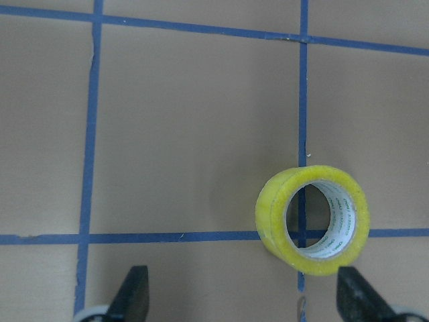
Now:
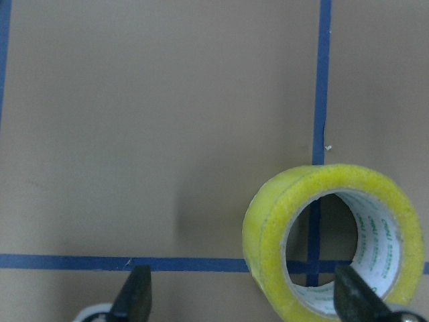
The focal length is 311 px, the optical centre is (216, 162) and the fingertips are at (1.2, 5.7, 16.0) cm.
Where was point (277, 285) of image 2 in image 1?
[282, 241]
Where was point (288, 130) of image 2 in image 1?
[282, 144]
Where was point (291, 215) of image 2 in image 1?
[288, 197]
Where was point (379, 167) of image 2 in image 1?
[340, 166]
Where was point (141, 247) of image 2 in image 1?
[190, 226]
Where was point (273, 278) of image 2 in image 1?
[280, 237]
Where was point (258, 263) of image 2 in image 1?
[269, 228]
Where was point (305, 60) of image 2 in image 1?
[291, 98]
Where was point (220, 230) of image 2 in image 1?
[240, 212]
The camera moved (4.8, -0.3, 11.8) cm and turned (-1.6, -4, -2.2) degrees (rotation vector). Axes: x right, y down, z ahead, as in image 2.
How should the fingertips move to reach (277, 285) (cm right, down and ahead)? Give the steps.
Match in image 1: (282, 241)
Lens distortion: small
Without the rotation = (282, 241) rotated by (1.6, 4, 2.2) degrees = (302, 236)
Parallax in y = 236 - 285 = -49 px
Pixels from centre = 236 - 162 = 74 px
Depth = (focal length * move down - pixels from centre * move ahead) / parallax = (311 * (-0.3) - 74 * 11.8) / (-49) = (-93.3 - 873.2) / (-49) = -966.5 / (-49) = 19.7 cm
Right of the camera = (x - centre x) * depth / focal length = (277 - 216) * 19.7 / 311 = 3.9 cm
Down from the camera = (y - centre y) * depth / focal length = (285 - 162) * 19.7 / 311 = 7.8 cm
Offset = (right, down, depth) - fingertips = (3.9, 7.8, 19.7) - (1.2, 5.7, 16.0) = (2.7, 2.1, 3.7) cm
If I closed now, would that point be between the fingertips? no
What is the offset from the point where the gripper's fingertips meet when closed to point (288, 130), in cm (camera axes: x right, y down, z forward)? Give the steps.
Match in image 1: (282, 144)
Lens distortion: small
Without the rotation = (282, 144) rotated by (1.6, 4, 2.2) degrees = (306, 138)
Parallax in x = 306 - 288 = 18 px
Pixels from centre = 306 - 216 = 90 px
Depth = (focal length * move right - pixels from centre * move ahead) / parallax = (311 * 4.8 - 90 * 11.8) / 18 = (1492.8 - 1062) / 18 = 430.8 / 18 = 23.9 cm
Right of the camera = (x - centre x) * depth / focal length = (288 - 216) * 23.9 / 311 = 5.5 cm
Down from the camera = (y - centre y) * depth / focal length = (130 - 162) * 23.9 / 311 = -2.5 cm
Offset = (right, down, depth) - fingertips = (5.5, -2.5, 23.9) - (1.2, 5.7, 16.0) = (4.3, -8.2, 7.9) cm
If I closed now, would that point be between the fingertips? no
